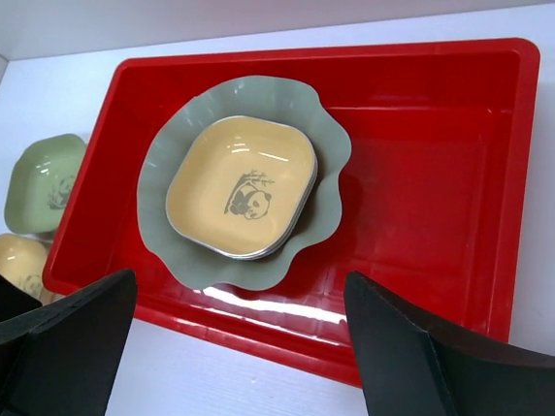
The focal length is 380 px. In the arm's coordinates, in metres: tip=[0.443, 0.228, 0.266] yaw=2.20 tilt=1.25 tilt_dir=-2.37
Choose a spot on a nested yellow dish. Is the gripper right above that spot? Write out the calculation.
Nested yellow dish: pixel (240, 184)
Spot straight below the gripper: (347, 331)
Offset right in the image: about -0.093 m
Offset up in the image: about 0.151 m
Image right, in the arm's axes = (cos(yaw), sin(yaw)) = (cos(2.20), sin(2.20)) = (-0.589, 0.808)
Image up, in the arm's axes = (-sin(yaw), cos(yaw)) = (-0.808, -0.589)
Move = offset right * image right + offset up * image up = -0.093 * (-0.589, 0.808) + 0.151 * (-0.808, -0.589) = (-0.067, -0.164) m
Target = tip + move = (0.443, 0.228) + (-0.067, -0.164) = (0.376, 0.064) m
Distance to move = sqrt((-0.067)^2 + (-0.164)^2) = 0.177 m
Lined up (within 0.02 m)? 0.177 >= 0.02, so no
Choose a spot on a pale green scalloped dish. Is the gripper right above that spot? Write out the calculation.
Pale green scalloped dish: pixel (244, 98)
Spot straight below the gripper: (347, 331)
Offset right in the image: about -0.075 m
Offset up in the image: about 0.235 m
Image right, in the arm's axes = (cos(yaw), sin(yaw)) = (cos(2.20), sin(2.20)) = (-0.589, 0.808)
Image up, in the arm's axes = (-sin(yaw), cos(yaw)) = (-0.808, -0.589)
Move = offset right * image right + offset up * image up = -0.075 * (-0.589, 0.808) + 0.235 * (-0.808, -0.589) = (-0.146, -0.199) m
Target = tip + move = (0.443, 0.228) + (-0.146, -0.199) = (0.297, 0.029) m
Distance to move = sqrt((-0.146)^2 + (-0.199)^2) = 0.247 m
Lined up (within 0.02 m)? 0.247 >= 0.02, so no
